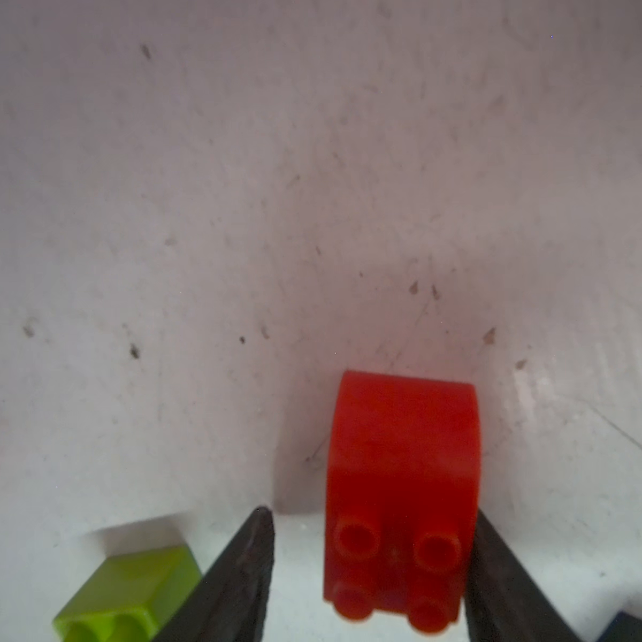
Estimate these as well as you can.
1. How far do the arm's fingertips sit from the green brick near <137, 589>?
About 7.0 cm.
